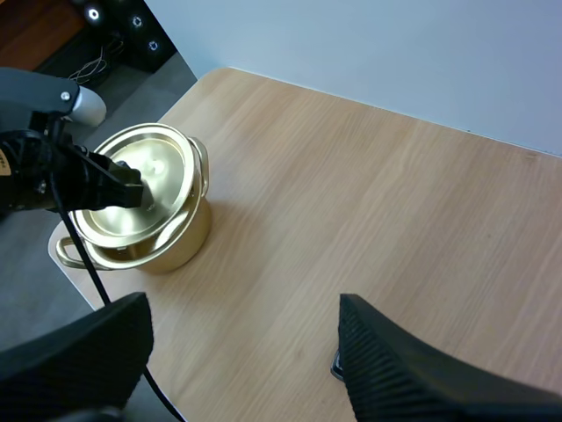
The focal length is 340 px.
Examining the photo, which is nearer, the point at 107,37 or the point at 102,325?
the point at 102,325

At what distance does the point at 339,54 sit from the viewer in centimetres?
44.2

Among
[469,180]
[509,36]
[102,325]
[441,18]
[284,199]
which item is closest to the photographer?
[102,325]

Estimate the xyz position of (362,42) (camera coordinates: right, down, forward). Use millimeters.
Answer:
(95, -206, 404)

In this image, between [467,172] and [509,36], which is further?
[467,172]

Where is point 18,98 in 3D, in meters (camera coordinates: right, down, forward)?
(-0.190, -0.083, 0.242)

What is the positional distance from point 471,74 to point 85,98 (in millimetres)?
362

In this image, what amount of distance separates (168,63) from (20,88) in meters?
2.179

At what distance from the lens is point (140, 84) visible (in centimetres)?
214.2

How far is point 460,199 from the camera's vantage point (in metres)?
0.374

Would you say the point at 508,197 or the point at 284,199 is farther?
the point at 284,199

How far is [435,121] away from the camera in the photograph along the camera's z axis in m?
0.436

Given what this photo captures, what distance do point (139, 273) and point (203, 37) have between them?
0.435m

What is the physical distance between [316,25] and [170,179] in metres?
0.265

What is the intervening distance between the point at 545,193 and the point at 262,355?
1.109ft

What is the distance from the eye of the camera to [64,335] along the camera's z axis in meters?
0.078

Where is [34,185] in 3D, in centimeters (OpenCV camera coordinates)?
(-18.8, -2.2, 25.4)

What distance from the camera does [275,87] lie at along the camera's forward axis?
1.876ft

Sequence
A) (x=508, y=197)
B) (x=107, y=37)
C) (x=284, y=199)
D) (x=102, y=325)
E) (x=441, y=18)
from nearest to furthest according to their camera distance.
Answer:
(x=102, y=325) → (x=441, y=18) → (x=508, y=197) → (x=284, y=199) → (x=107, y=37)

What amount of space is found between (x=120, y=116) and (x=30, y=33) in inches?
27.62

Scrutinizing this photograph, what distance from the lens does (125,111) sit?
2.038m

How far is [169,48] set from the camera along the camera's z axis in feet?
7.044

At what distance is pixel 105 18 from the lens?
6.813 ft
